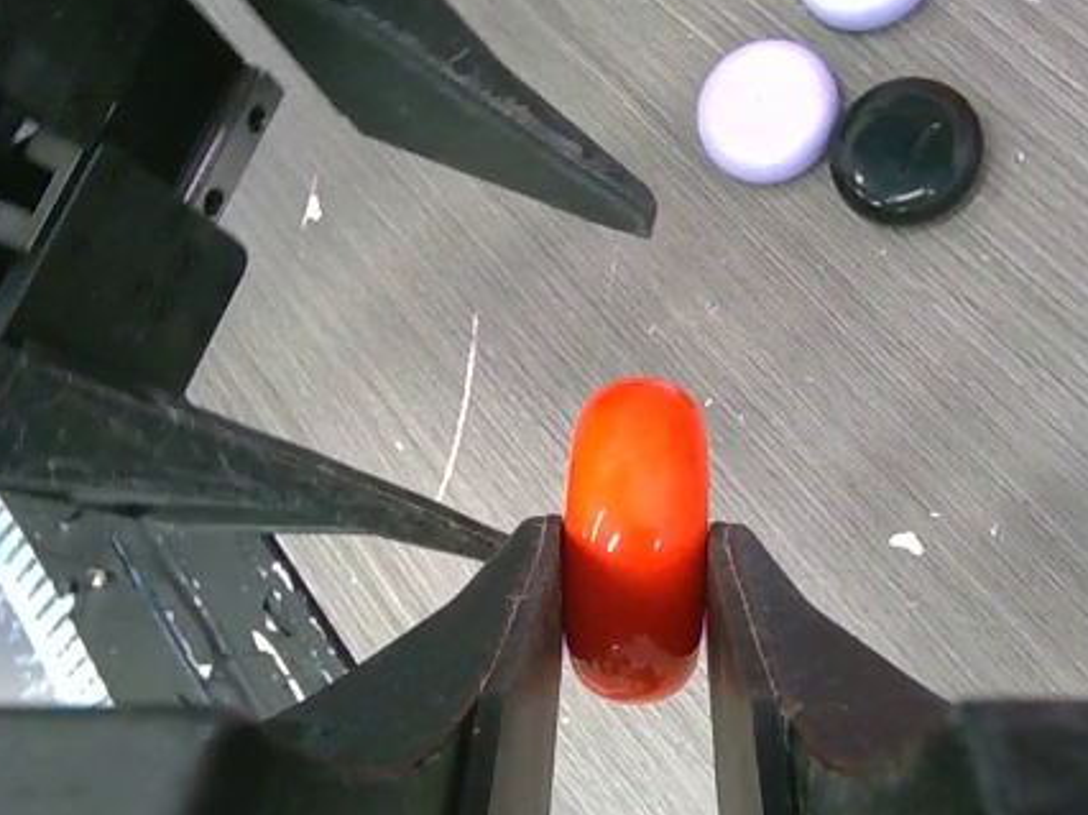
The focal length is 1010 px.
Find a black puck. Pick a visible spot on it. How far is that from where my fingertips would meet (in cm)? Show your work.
Where the fingertips would meet: pixel (635, 541), depth ≈ 14.9 cm
Black puck: pixel (907, 149), depth ≈ 31.8 cm
Ahead = object depth - fingertip depth = 31.8 - 14.9 = 16.9 cm
Right of the fingertips ≈ 8.4 cm
Down from the fingertips ≈ -10.4 cm
Total distance = sqrt(ahead^2 + right^2 + down^2) = sqrt(16.9^2 + 8.4^2 + (-10.4)^2) = 21.5 cm
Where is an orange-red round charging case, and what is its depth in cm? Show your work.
Location: (634, 512)
Edge pixels: (635, 379), (635, 703)
Size in pixels = 703 - 379 = 324 px
True size ≈ 4.6 cm
Distance = focal length * true size / size in pixels = 1010 * 4.6 / 324 = 14.3 cm
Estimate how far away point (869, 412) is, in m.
0.333
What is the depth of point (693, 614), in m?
0.138
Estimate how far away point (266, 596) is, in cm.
40.9
